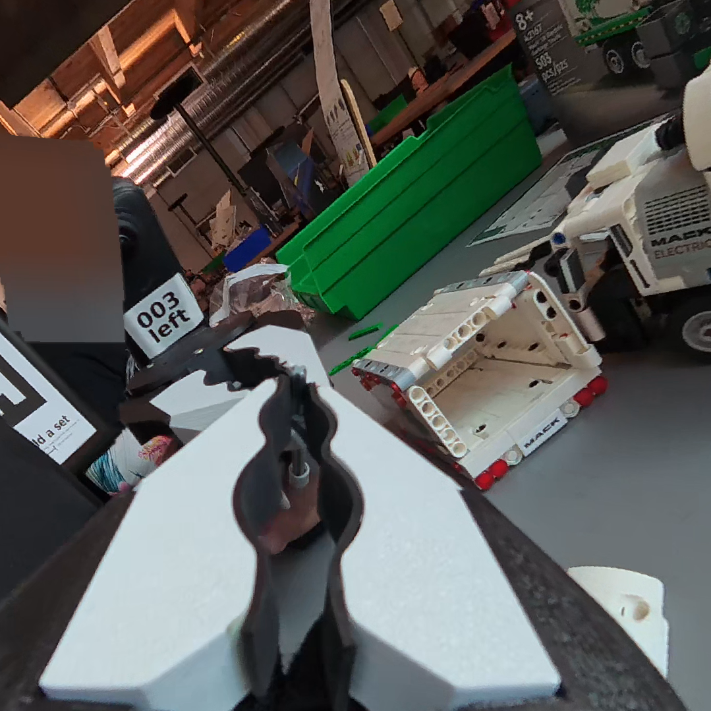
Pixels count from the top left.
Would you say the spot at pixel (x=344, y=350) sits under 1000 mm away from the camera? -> yes
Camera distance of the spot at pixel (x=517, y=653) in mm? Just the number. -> 64
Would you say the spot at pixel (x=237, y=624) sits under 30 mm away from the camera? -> no
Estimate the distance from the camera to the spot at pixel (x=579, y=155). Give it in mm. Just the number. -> 575
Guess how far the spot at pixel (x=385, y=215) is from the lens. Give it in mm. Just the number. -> 594
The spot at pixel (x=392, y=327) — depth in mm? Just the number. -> 512
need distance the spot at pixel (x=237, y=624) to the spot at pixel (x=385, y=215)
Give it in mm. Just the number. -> 559
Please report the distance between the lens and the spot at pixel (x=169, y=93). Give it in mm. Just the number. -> 4061
